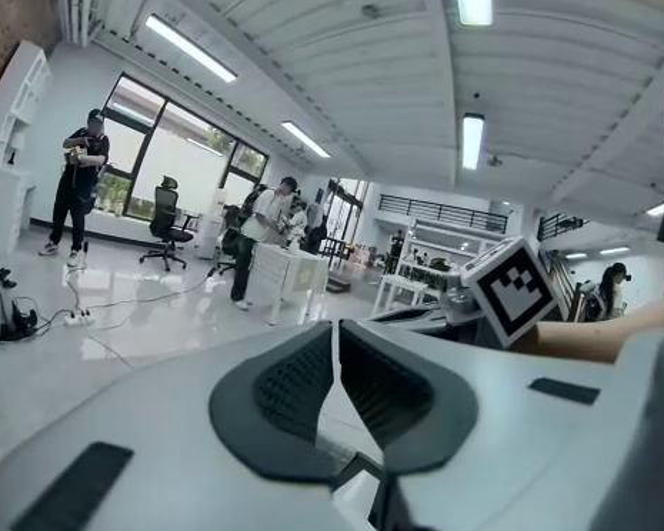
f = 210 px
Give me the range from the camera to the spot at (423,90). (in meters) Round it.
1.6

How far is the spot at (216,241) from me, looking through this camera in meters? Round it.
3.4

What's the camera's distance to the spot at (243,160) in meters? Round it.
3.8

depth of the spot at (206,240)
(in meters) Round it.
3.2

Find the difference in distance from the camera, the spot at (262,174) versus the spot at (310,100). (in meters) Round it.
1.9

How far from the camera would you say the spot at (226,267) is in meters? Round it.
3.1

